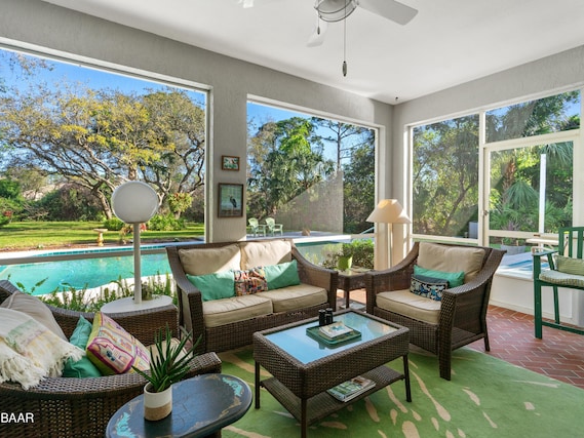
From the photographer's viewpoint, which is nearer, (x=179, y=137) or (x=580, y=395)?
(x=580, y=395)

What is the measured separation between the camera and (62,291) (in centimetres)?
288

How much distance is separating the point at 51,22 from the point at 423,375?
410cm

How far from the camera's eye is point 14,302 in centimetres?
150

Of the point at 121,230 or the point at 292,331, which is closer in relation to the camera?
the point at 292,331

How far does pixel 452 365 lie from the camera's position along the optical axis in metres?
2.60

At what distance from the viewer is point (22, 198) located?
104 inches

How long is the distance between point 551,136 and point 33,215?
5.36 meters

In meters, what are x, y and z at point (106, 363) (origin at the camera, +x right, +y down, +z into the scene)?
(-0.77, 0.60, 1.29)

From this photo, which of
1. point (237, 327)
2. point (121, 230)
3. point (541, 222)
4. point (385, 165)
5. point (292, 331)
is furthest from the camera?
point (385, 165)

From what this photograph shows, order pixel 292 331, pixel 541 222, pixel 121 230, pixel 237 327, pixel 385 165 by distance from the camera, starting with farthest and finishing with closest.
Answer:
pixel 385 165 > pixel 541 222 > pixel 121 230 > pixel 237 327 > pixel 292 331

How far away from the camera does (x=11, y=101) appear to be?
8.51ft

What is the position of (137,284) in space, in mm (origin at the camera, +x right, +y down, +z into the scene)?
(-1168, 494, 2346)

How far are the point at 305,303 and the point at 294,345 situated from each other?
1041mm

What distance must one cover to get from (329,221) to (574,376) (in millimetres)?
2961

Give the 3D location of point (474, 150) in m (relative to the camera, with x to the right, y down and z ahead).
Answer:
(2.45, -0.93, 4.39)

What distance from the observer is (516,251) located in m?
4.04

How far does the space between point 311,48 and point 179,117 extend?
62.1 inches

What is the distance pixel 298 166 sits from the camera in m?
4.36

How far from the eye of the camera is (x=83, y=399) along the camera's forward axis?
3.57ft

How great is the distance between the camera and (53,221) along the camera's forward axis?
9.18 ft

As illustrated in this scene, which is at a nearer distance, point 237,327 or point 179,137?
point 237,327

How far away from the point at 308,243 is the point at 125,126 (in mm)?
2656
